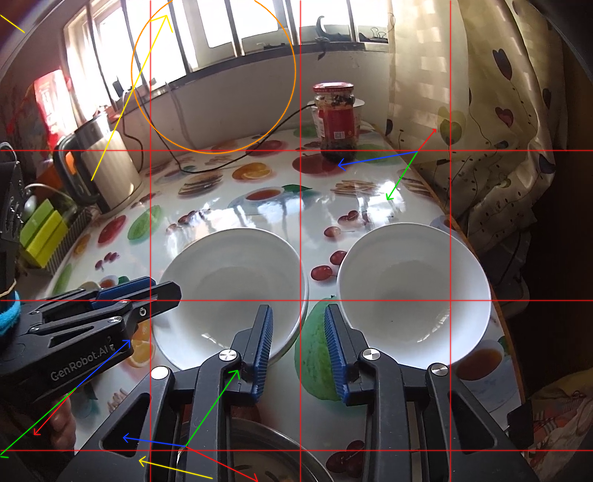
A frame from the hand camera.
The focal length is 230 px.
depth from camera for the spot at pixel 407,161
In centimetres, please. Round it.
36 cm
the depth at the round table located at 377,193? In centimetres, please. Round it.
29 cm
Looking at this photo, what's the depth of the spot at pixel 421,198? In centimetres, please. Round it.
27 cm
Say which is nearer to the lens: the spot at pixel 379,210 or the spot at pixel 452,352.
The spot at pixel 452,352
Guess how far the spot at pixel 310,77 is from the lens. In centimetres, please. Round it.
43 cm
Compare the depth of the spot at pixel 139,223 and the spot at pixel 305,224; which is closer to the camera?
The spot at pixel 305,224
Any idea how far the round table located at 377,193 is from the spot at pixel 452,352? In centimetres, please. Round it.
24 cm
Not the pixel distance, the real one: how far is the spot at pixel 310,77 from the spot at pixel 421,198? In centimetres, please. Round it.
40 cm
